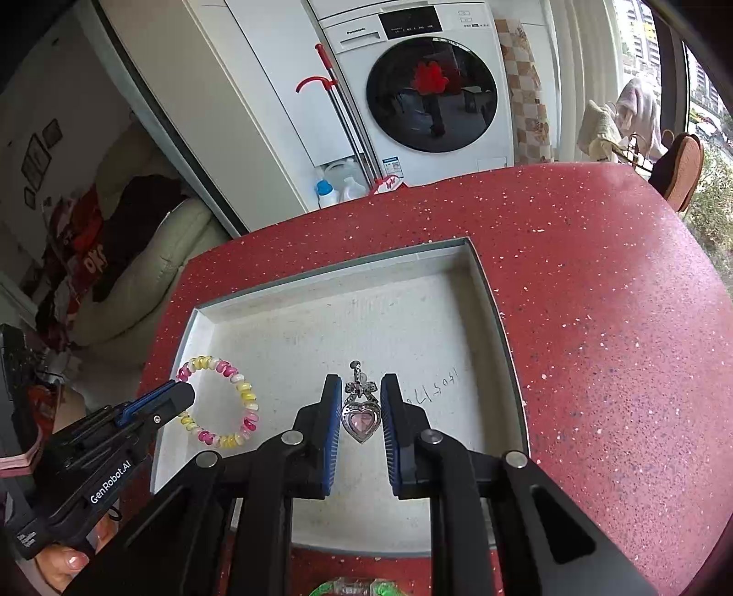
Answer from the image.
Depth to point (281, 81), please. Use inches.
30.2 inches.
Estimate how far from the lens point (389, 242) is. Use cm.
28.2 centimeters.
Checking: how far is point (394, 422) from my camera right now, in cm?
8.3 centimeters.
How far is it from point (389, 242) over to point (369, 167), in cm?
91.5 centimeters.
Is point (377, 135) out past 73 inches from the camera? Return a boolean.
False
